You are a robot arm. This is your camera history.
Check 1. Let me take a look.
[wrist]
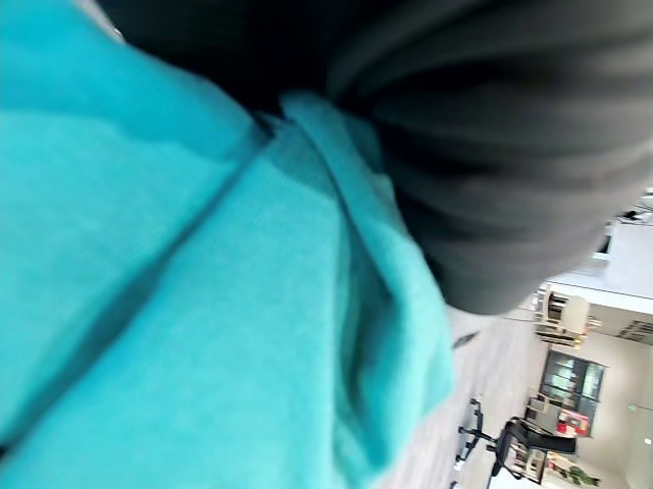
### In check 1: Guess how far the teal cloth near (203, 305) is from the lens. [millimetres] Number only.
63

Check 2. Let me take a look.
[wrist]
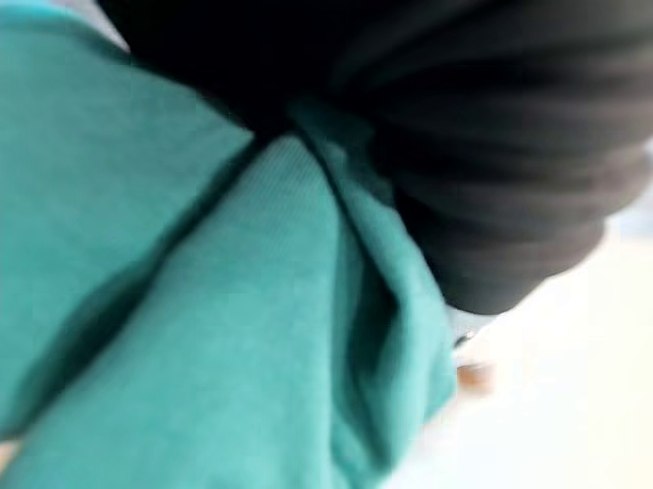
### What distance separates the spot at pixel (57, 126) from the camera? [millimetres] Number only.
61

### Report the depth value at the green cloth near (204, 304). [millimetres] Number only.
59

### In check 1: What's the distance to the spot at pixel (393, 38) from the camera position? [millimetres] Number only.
57

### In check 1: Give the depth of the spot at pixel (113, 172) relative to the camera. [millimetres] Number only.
60

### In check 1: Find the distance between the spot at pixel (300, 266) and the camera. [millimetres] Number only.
69

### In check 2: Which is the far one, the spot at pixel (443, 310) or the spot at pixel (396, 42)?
spot at pixel (443, 310)

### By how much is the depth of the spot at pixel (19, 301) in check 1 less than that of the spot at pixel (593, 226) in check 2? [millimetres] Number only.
27

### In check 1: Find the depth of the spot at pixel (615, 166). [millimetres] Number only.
65

